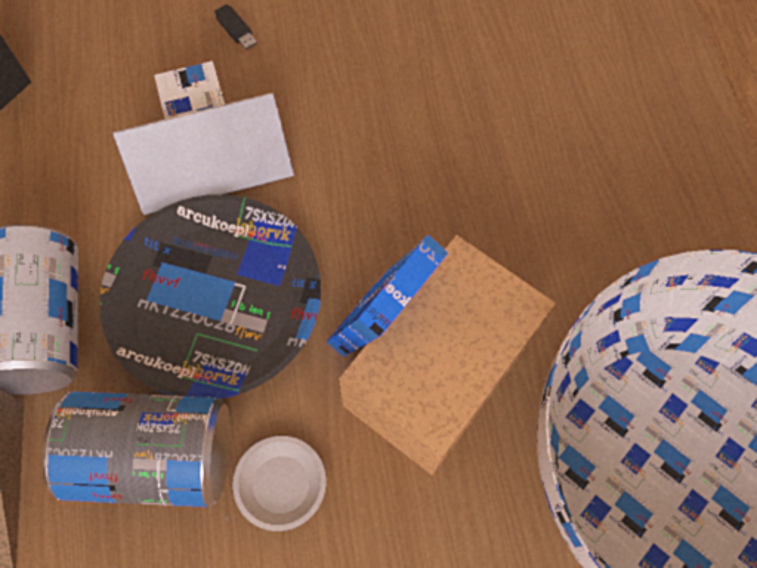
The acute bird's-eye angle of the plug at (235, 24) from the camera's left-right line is 53°.
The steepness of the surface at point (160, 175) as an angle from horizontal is 51°.
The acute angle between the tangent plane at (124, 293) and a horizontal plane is 29°.
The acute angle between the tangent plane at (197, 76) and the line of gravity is 90°.
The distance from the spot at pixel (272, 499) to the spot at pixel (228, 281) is 17.5 cm.
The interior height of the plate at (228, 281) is 1.1 cm.
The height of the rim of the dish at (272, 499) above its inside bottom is 1.0 cm.
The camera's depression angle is 68°.
